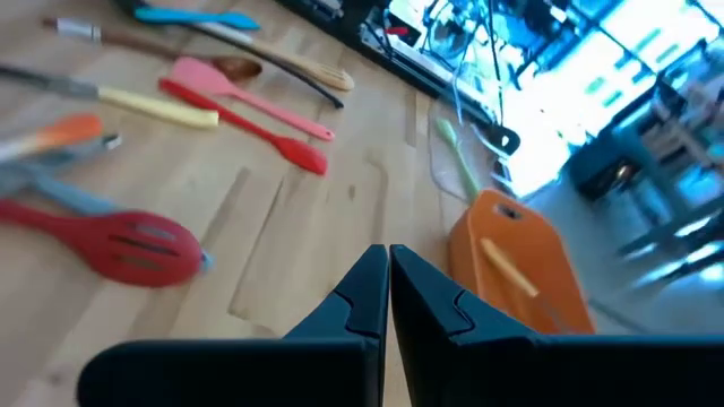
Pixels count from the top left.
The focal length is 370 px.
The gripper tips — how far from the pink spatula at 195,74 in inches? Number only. 16.4
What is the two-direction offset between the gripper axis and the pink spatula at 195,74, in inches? left by 8.1 and up by 1.8
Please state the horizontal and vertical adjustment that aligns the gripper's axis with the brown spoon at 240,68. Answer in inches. left by 6.5 and up by 2.0
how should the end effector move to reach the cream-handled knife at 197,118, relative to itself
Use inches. left by 7.2, up by 0.1 and forward by 11.7
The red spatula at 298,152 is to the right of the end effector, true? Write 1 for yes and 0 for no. 0
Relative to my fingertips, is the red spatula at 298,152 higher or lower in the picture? higher
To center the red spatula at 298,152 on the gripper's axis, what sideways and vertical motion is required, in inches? left by 3.4 and down by 1.7
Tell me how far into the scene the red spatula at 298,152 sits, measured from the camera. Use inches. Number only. 17.4
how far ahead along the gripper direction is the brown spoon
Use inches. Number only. 16.1
